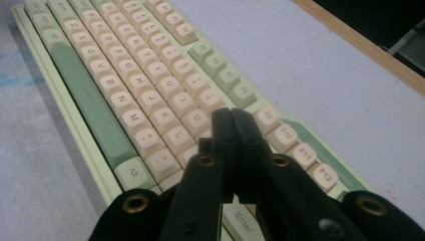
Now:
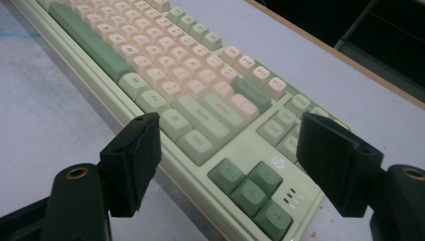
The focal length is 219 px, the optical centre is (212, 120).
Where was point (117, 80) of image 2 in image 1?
[113, 168]
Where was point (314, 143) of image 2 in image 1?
on the gripper
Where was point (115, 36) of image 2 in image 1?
[119, 95]
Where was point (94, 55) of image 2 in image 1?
[91, 126]
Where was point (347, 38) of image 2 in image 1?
[421, 28]
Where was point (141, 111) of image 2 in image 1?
hidden
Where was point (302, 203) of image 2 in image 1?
out of view
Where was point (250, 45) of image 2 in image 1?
[294, 76]
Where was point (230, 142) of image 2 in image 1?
out of view
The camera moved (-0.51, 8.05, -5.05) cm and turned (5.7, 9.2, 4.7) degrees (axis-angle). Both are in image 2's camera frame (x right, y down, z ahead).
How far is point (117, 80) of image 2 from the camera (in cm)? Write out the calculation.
Match in image 1: (113, 168)
Lens distortion: small
Without the rotation = (113, 168) rotated by (-5.7, -9.2, -4.7) degrees = (69, 208)
Shift in y = 208 - 80 = 128 px
Pixels from centre = 208 - 120 = 88 px
Depth = (focal length * move down - pixels from centre * move ahead) / shift = (219 * 8.05 - 88 * (-5.05)) / 128 = (1762.95 - (-444.4)) / 128 = 2207.35 / 128 = 17.2 cm
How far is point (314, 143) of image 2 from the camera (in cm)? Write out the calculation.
Match in image 1: it moves with the camera, so can't triangulate
Depth by eye ≈ 8.8 cm
